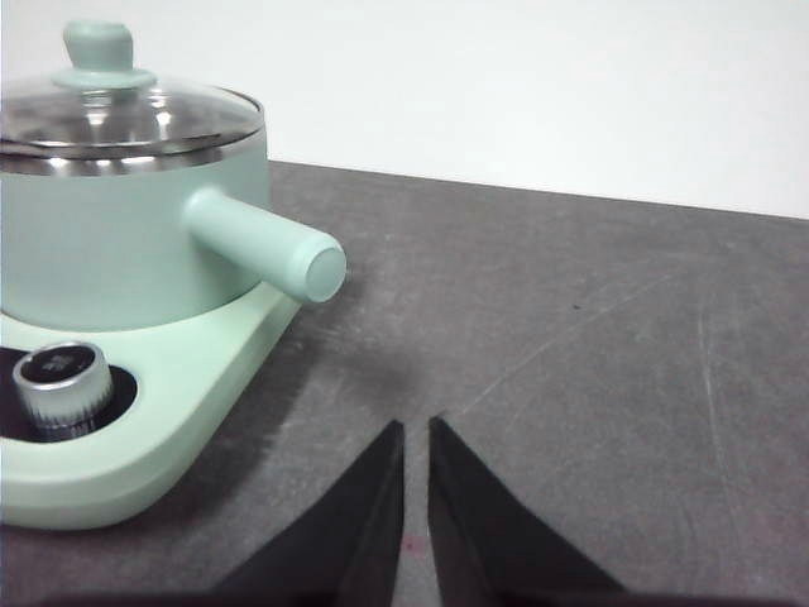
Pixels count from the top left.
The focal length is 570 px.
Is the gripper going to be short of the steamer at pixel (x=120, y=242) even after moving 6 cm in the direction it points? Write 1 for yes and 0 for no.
1

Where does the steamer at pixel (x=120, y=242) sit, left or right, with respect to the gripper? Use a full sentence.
The steamer at pixel (x=120, y=242) is positioned to the gripper's left.

